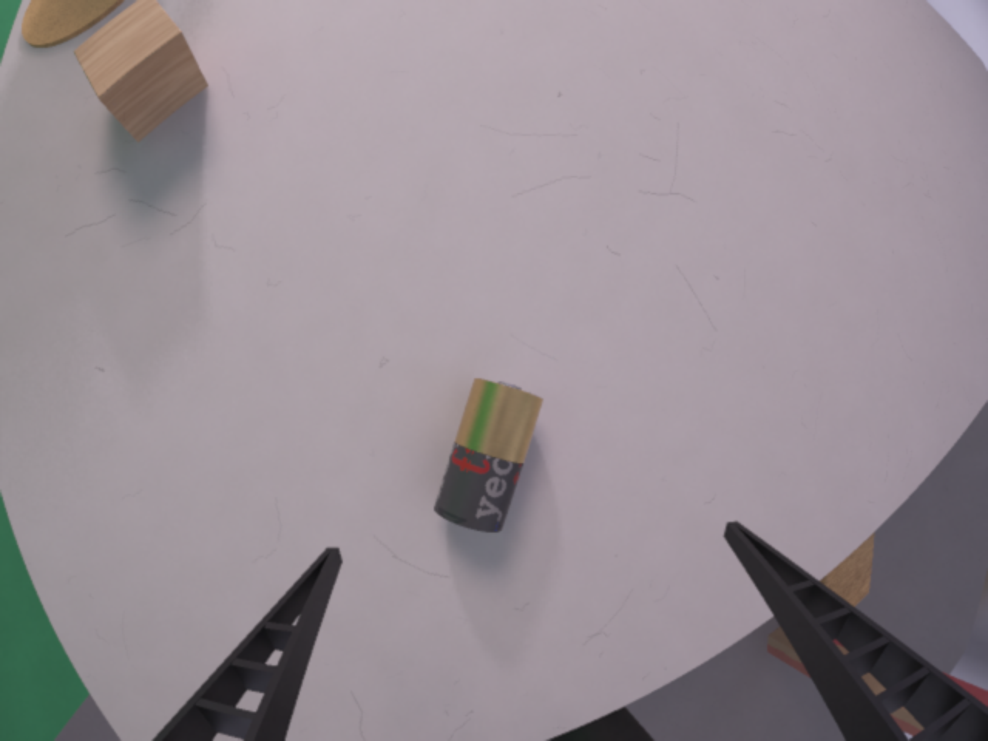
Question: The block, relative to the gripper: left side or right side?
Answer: left

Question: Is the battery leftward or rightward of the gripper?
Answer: left

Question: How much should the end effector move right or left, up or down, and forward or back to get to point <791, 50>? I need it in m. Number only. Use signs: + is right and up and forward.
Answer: 0.221, 0.235, 0.208

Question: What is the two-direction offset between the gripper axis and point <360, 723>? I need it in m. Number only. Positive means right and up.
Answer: -0.071, -0.130

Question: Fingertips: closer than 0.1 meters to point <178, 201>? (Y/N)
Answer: N

